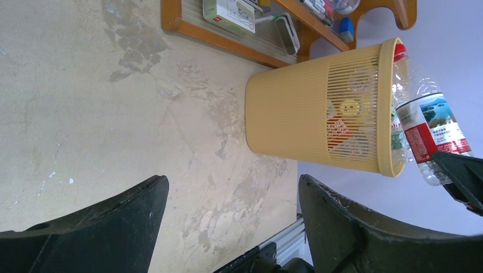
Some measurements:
> How far away from the fingertips is the bottle at (433, 133)?
33.8 cm.
